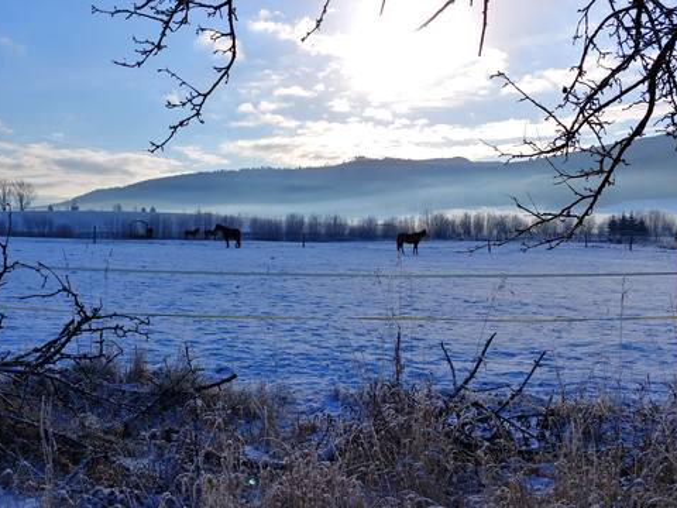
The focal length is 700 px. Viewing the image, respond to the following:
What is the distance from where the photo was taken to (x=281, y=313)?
1444 cm

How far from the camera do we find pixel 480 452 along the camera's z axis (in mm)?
3979

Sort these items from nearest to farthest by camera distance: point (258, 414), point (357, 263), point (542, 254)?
point (258, 414) < point (357, 263) < point (542, 254)

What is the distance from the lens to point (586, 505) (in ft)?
11.5

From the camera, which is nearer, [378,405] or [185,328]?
[378,405]

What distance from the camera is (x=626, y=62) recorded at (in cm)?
466

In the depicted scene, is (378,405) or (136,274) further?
(136,274)

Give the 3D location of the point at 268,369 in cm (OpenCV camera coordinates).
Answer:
(-84, 139, 840)

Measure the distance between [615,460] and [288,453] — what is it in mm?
2020

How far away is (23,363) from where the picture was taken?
4.94m

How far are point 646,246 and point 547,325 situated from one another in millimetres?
60011

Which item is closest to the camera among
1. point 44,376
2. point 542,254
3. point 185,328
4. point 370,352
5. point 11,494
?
point 11,494

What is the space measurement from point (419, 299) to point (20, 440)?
45.5ft

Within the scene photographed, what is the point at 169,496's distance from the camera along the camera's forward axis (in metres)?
3.45

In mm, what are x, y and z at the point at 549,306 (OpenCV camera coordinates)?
(4993, 1253, 16573)

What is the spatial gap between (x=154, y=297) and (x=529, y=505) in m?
14.4

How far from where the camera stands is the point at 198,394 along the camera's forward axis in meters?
5.65

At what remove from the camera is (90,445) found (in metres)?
4.49

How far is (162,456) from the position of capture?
4.39m

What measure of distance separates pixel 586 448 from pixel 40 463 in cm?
376

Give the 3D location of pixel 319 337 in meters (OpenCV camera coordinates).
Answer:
(-0.30, 1.34, 11.09)

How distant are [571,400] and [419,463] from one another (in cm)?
258

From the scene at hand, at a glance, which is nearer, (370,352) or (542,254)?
(370,352)
